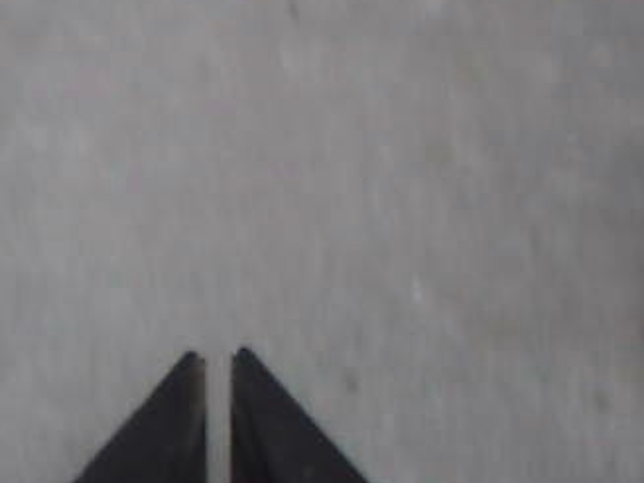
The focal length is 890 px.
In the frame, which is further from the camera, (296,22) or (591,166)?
(296,22)

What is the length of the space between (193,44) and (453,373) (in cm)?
22.4

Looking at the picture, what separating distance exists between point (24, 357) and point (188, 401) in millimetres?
177

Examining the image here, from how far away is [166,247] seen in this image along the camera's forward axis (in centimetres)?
31.2

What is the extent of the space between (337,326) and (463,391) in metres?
0.043

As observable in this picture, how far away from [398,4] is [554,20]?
0.082 m

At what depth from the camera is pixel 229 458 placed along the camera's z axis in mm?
249

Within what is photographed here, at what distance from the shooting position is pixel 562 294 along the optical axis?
317 millimetres

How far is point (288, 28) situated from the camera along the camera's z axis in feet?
1.483

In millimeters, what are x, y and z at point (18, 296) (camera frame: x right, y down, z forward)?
(-99, 18, 286)

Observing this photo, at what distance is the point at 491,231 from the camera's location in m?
0.340

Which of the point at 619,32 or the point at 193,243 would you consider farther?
the point at 619,32

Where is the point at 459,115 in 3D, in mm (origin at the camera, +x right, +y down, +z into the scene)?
(61, -56, 402)

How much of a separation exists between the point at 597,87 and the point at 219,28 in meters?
0.184

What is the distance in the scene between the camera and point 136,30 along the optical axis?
1.428ft

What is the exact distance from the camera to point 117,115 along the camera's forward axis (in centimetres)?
37.4

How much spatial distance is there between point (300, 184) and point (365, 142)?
0.140ft

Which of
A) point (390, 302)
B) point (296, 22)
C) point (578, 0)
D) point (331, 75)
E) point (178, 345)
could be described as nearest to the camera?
point (178, 345)

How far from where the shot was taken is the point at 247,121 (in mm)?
382

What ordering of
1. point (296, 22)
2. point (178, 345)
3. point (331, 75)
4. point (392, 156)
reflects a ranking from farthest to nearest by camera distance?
point (296, 22) → point (331, 75) → point (392, 156) → point (178, 345)

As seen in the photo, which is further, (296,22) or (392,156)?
(296,22)

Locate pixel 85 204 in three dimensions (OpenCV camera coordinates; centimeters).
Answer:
(-8.8, -1.4, 32.6)

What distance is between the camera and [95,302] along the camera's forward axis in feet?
0.944
